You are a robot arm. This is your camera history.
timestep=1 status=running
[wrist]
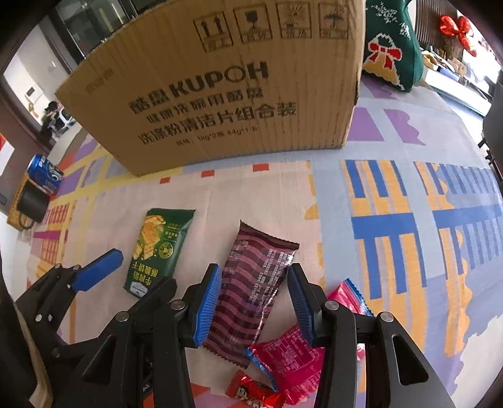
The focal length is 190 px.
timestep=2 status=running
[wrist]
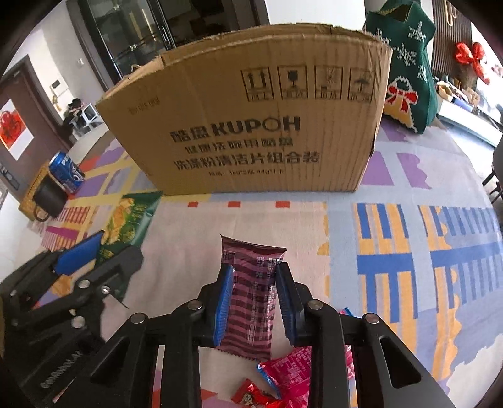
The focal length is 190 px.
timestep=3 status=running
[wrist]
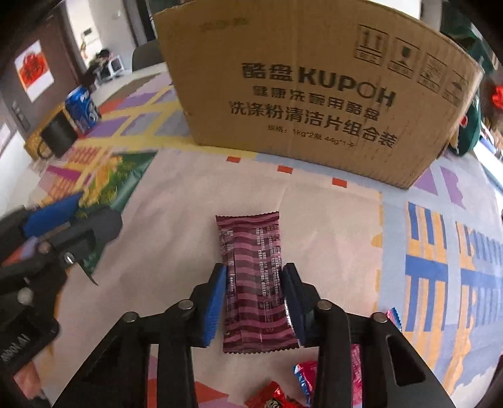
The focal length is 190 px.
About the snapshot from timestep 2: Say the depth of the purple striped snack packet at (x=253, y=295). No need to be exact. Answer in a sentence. I'd estimate 0.12 m.
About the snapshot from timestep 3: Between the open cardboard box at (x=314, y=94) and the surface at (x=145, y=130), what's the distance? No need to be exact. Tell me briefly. Close to 0.24 m.
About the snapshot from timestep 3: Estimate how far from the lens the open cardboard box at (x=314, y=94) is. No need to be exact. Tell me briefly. About 0.11 m from the camera.
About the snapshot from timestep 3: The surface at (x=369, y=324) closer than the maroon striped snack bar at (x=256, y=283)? yes
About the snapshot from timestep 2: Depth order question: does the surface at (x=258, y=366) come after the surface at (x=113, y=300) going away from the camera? no
